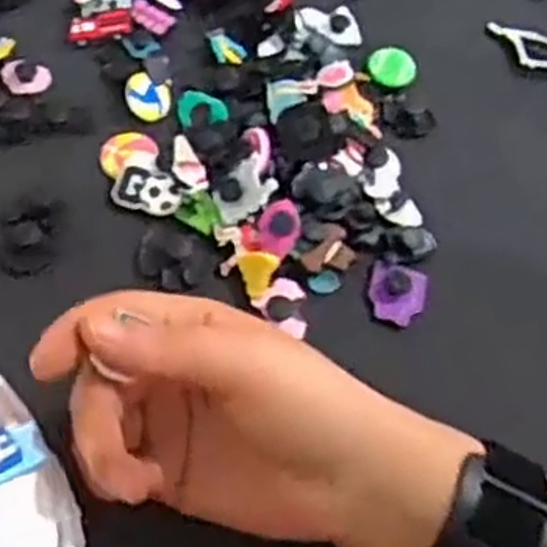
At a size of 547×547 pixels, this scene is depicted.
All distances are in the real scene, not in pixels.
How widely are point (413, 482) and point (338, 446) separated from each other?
0.028m

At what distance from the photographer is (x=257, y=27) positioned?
0.481m

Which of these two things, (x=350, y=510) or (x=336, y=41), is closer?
(x=350, y=510)

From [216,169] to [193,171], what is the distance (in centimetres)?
1.5

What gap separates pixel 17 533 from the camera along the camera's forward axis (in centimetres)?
27.4

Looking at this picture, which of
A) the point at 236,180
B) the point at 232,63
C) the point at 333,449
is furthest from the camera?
the point at 232,63

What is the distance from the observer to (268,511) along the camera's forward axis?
342 mm

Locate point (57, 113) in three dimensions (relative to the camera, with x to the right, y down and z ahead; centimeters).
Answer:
(-10.5, -7.8, 44.0)

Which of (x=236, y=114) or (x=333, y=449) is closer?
(x=333, y=449)

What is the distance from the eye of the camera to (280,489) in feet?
1.114

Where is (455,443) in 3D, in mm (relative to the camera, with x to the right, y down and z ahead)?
(61, 57, 332)

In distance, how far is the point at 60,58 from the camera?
1.500 feet

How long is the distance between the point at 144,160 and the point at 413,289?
13.4 cm

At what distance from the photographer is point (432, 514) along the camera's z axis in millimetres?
321

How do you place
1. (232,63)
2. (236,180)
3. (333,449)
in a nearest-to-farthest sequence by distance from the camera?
(333,449), (236,180), (232,63)

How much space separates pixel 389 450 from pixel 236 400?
5.2 centimetres

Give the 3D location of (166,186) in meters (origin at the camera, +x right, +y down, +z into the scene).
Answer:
(-0.049, -0.040, 0.419)

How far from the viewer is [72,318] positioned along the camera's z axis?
11.34 inches

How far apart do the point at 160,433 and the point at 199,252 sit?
0.328ft

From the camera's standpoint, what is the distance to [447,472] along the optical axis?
323mm

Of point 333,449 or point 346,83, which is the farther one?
point 346,83

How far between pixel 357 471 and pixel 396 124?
0.214m

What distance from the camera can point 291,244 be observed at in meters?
0.416
